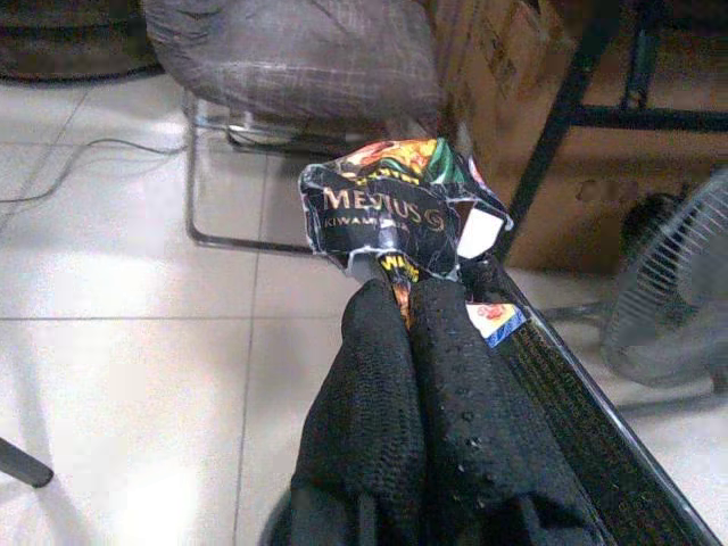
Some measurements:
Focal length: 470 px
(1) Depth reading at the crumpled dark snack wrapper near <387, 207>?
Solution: 0.100 metres
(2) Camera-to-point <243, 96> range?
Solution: 0.740 metres
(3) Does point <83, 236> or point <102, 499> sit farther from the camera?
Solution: Point <83, 236>
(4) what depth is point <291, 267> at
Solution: 0.998 metres
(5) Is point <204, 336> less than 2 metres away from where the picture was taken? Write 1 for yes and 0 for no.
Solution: 1
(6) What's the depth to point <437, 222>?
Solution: 0.106 metres
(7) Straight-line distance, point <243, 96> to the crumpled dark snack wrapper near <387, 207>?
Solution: 0.725 metres
